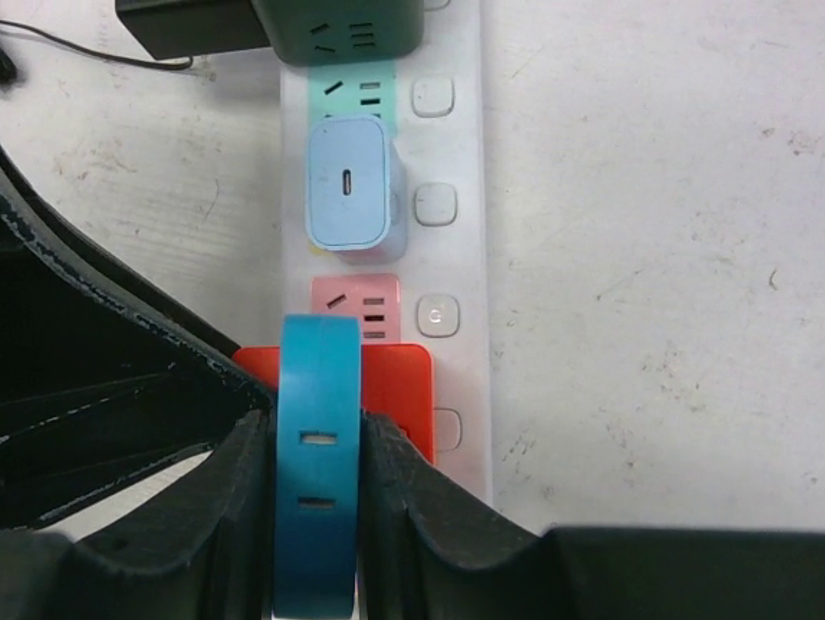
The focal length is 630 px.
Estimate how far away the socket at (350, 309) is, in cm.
24.1
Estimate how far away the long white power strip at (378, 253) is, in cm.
24.1
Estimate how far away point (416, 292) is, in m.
0.235
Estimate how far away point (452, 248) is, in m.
0.235
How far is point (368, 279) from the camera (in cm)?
23.7
